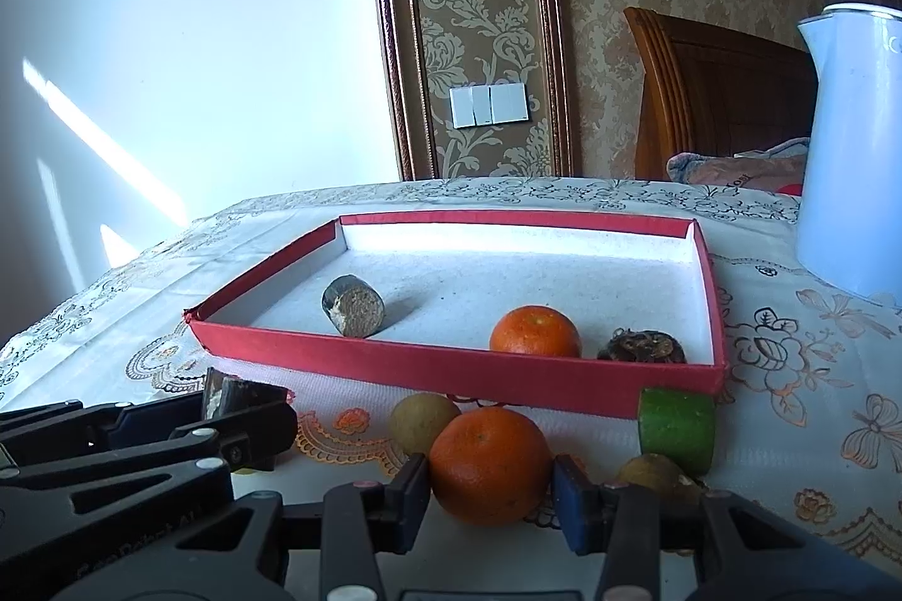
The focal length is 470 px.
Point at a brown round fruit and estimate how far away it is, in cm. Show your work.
Location: (423, 421)
Endpoints: (398, 447), (438, 394)
Span in the image = sqrt((438 - 398)**2 + (447 - 394)**2) = 66 px
Actual span ~ 2.8 cm
Distance from the camera = focal length * actual span / span in the image = 470 * 2.8 / 66 = 19.9 cm
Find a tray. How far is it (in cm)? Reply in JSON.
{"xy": [454, 373], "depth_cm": 21.7}
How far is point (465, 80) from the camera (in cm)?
88.7
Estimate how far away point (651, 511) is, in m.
0.082
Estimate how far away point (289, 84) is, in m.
0.803
